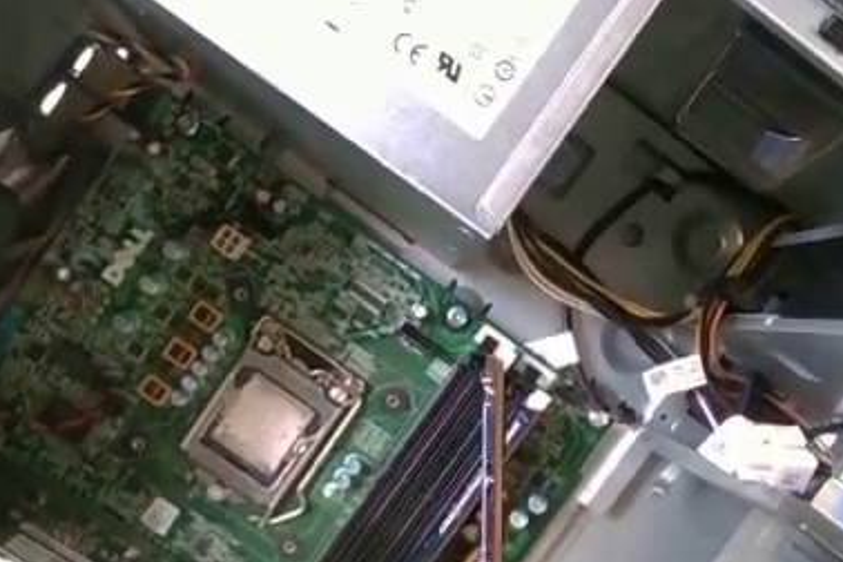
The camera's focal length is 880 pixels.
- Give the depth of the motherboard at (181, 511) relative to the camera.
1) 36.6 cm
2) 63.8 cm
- 1
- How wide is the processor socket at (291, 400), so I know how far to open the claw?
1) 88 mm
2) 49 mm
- 2
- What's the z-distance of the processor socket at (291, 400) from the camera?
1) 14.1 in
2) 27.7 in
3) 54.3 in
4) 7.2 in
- 1
